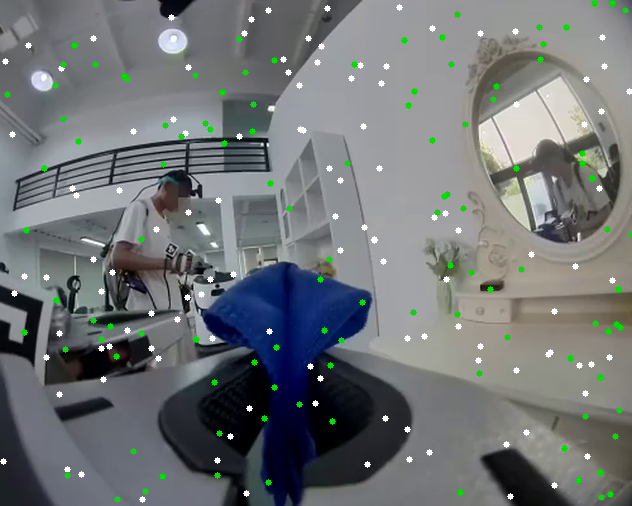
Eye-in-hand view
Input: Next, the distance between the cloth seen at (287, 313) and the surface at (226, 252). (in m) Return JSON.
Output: {"result_m": 3.20}
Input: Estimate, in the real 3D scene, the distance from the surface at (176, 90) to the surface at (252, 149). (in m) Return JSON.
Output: {"result_m": 2.36}
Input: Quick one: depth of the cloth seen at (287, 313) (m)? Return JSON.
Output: {"result_m": 0.10}
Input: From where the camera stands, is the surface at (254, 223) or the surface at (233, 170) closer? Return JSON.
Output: {"result": "surface at (233, 170)"}
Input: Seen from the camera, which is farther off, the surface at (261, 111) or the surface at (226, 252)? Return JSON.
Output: {"result": "surface at (261, 111)"}
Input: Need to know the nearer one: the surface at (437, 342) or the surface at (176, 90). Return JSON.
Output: {"result": "surface at (437, 342)"}
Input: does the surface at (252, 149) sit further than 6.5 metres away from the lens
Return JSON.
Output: {"result": false}
